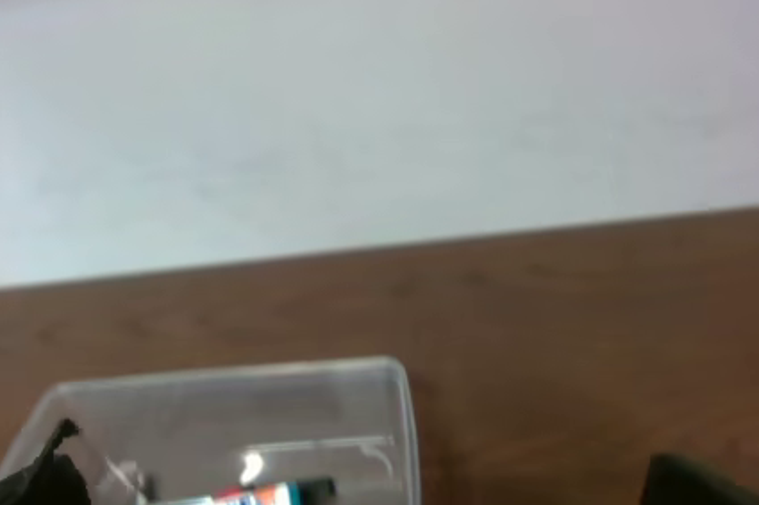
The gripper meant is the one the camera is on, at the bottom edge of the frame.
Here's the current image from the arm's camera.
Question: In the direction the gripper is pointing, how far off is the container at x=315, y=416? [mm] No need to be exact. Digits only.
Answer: 354

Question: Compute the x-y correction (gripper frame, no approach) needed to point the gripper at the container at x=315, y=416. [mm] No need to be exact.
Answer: left: 42, then down: 248

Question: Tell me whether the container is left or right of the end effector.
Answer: left

